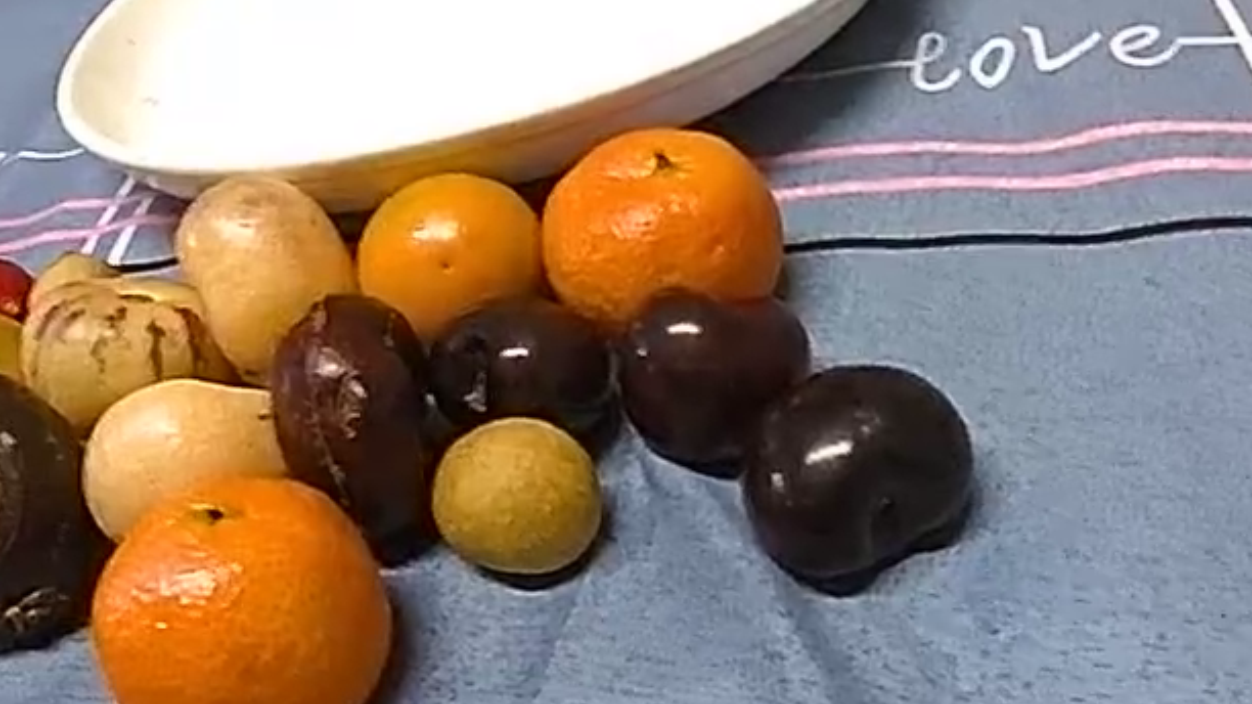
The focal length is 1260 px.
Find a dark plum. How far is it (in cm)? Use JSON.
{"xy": [856, 467], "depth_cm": 17.8}
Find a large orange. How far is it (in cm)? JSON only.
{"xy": [240, 623], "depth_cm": 16.9}
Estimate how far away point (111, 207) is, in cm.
34.2
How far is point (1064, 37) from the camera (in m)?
0.278
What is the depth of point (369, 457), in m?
0.201
